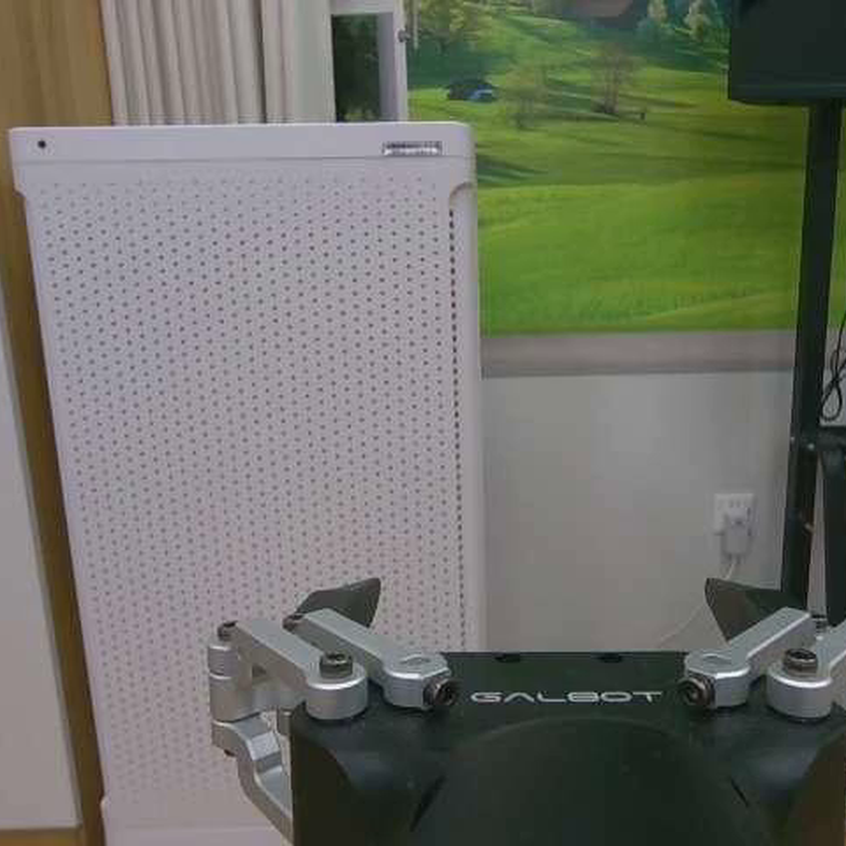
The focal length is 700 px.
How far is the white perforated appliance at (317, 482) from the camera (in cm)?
92.3
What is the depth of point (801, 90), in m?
1.052
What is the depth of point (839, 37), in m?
1.035
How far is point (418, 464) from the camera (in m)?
0.899
